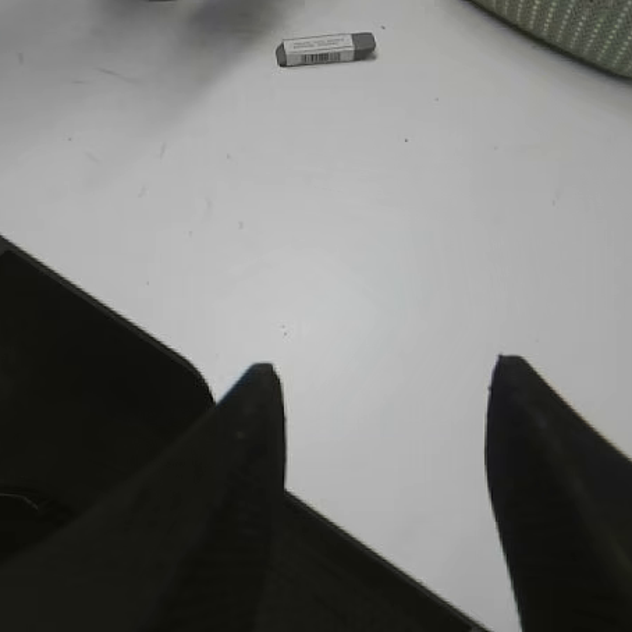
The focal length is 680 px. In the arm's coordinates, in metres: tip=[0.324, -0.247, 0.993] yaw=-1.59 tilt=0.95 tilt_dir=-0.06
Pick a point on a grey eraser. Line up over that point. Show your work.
Grey eraser: at (326, 50)
Spot straight below the gripper: (354, 570)
Error right in the image ≈ -0.023 m
Error up in the image ≈ 0.305 m
Image right, in the arm's axes = (cos(yaw), sin(yaw)) = (cos(-1.59), sin(-1.59)) = (-0.019, -1.000)
Image up, in the arm's axes = (-sin(yaw), cos(yaw)) = (1.000, -0.019)
Move = error right × image right + error up × image up = -0.023 × (-0.019, -1.000) + 0.305 × (1.000, -0.019) = (0.305, 0.017) m
Goal = tip + move = (0.324, -0.247) + (0.305, 0.017) = (0.629, -0.230) m
Distance to move = √(0.305² + 0.017²) = 0.305 m
Already lined up (within 0.02 m)? 0.305 ≥ 0.02, so no
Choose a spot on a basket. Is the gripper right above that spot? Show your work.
Basket: at (603, 6)
Spot straight below the gripper: (354, 570)
Error right in the image ≈ 0.146 m
Error up in the image ≈ 0.314 m
Image right, in the arm's axes = (cos(yaw), sin(yaw)) = (cos(-1.59), sin(-1.59)) = (-0.019, -1.000)
Image up, in the arm's axes = (-sin(yaw), cos(yaw)) = (1.000, -0.019)
Move = error right × image right + error up × image up = 0.146 × (-0.019, -1.000) + 0.314 × (1.000, -0.019) = (0.311, -0.152) m
Goal = tip + move = (0.324, -0.247) + (0.311, -0.152) = (0.635, -0.399) m
Distance to move = √(0.311² + (-0.152)²) = 0.346 m
Lined up (within 0.02 m)? 0.346 ≥ 0.02, so no
